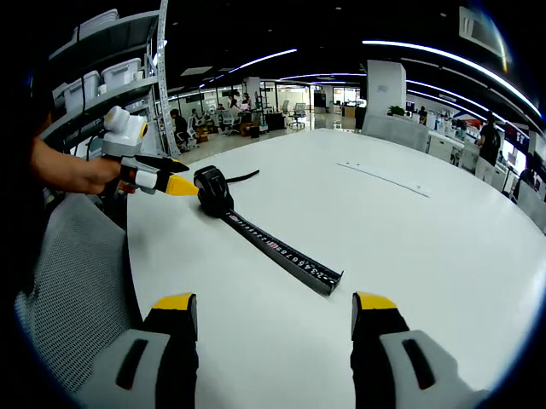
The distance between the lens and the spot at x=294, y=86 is seventeen feet.
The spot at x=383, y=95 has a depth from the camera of twelve feet.
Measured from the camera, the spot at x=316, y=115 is seventeen feet away.
